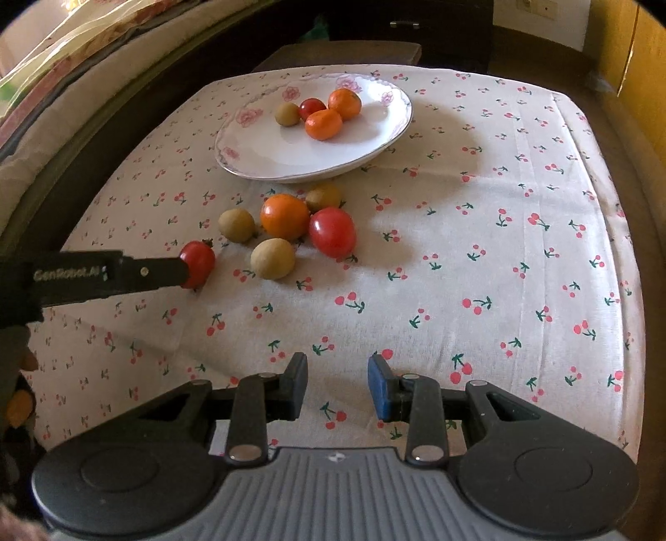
I want to know how far pixel (219, 137) is from the camera. (Unit: cm) Format: JSON
Answer:
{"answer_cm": 25.8}
Which object has the greater depth, pixel (576, 262) or pixel (235, 192)? Format: JSON
Answer:
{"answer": "pixel (235, 192)"}
what depth is pixel (347, 302) at
(Unit: cm) Format: JSON
Answer:
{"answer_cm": 19.7}
Is pixel (395, 225) more distant from the camera than 50 cm? Format: JSON
Answer:
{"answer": false}
